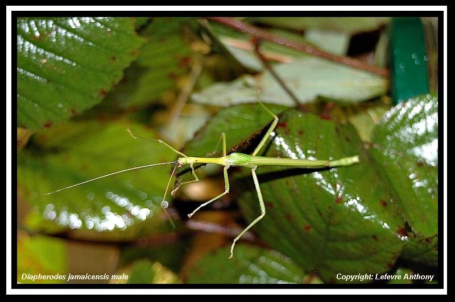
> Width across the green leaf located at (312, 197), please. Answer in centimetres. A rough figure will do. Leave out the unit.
6
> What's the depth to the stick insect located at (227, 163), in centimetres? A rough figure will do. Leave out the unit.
22
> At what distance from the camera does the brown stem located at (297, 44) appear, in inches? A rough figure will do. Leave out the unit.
11
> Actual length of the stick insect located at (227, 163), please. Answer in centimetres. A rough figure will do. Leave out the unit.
12
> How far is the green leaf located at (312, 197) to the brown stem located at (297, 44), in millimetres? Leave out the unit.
94
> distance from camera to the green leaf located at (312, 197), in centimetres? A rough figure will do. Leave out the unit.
21
